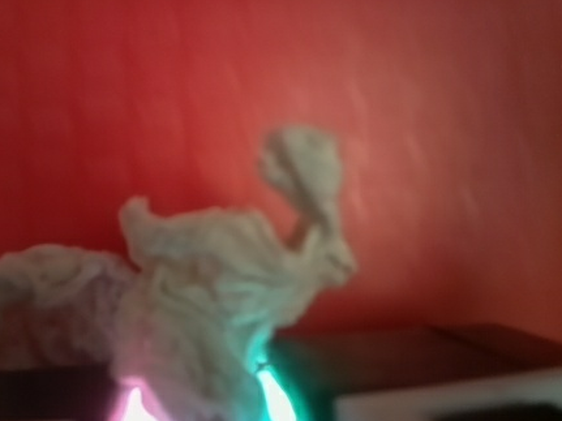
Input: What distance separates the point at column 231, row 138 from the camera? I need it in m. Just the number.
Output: 0.078
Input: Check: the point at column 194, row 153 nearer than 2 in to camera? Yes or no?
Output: No
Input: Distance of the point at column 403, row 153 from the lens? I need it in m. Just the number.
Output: 0.084
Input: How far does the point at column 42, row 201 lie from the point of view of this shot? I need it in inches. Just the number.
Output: 2.8
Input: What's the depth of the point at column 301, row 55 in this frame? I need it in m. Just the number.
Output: 0.081
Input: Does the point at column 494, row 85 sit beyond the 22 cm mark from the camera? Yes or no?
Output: No
